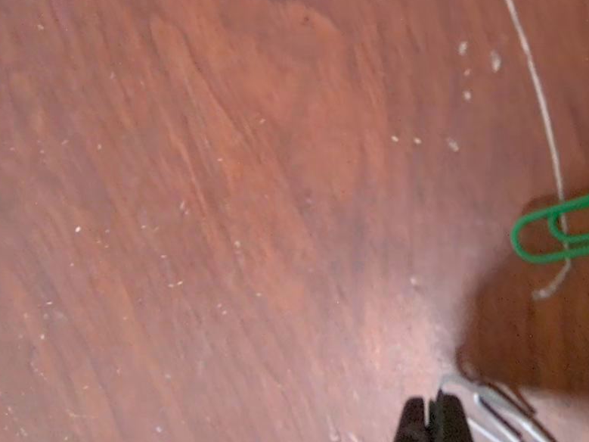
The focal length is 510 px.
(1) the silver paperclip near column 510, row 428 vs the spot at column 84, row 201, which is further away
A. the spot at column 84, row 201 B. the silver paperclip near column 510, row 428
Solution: A
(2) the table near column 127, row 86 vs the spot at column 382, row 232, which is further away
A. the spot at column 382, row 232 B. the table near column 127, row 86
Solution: B
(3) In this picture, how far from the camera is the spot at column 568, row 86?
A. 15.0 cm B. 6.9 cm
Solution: B
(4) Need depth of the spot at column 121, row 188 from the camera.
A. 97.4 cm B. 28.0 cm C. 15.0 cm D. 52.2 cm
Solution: C
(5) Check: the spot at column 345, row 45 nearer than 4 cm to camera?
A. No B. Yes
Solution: A
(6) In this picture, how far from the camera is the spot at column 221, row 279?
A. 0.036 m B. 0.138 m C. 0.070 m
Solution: B
